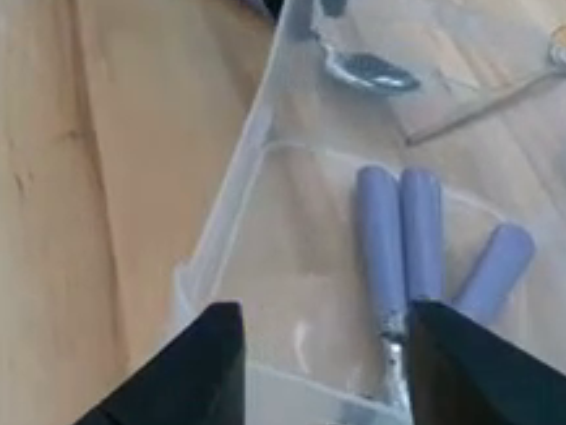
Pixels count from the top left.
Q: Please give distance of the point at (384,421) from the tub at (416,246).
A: approximately 14.2 cm
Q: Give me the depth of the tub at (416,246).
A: approximately 32.8 cm
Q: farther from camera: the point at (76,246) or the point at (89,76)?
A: the point at (89,76)
